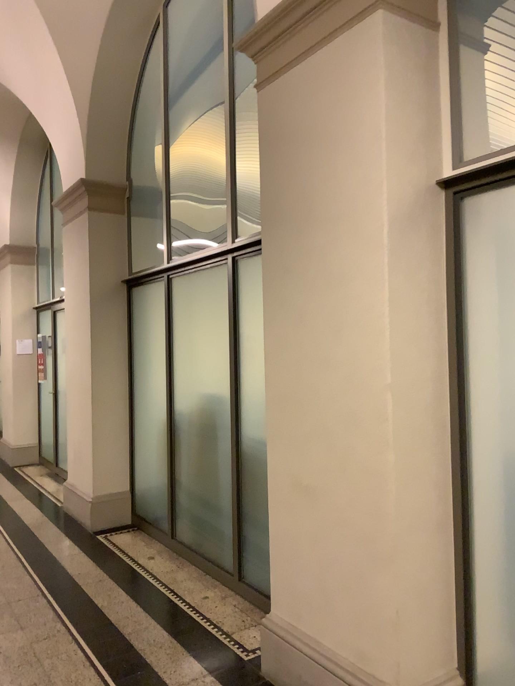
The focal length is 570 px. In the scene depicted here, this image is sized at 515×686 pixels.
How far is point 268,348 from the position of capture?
8.86 feet

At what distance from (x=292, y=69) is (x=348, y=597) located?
2.25 metres

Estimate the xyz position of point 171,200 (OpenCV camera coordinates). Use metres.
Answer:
(-0.65, -1.04, 4.40)

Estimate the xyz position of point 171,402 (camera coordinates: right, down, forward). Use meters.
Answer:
(-0.66, 0.51, 4.42)

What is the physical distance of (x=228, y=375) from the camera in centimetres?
366

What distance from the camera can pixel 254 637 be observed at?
296 centimetres

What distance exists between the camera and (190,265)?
417 cm

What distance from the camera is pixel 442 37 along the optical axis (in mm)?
2230

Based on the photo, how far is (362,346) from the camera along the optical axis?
2211 mm

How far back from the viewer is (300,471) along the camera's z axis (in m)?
2.51

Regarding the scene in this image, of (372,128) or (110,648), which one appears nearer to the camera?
(372,128)

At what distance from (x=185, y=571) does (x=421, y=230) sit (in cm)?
289

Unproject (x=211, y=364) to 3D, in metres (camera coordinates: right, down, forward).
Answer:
(-0.31, 0.20, 3.93)

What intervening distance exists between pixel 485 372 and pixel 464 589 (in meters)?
0.84

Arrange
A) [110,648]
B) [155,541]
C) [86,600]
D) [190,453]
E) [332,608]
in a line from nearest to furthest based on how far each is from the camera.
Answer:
[332,608], [110,648], [86,600], [190,453], [155,541]

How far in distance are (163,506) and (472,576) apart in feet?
9.91

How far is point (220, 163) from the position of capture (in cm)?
381

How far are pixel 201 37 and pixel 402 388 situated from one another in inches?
123

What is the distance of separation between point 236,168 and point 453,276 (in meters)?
1.84

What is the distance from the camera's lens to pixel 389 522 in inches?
81.7

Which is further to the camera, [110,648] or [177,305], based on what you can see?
[177,305]

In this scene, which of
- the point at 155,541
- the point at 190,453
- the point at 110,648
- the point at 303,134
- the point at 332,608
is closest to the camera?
the point at 332,608

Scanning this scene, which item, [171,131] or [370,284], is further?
[171,131]
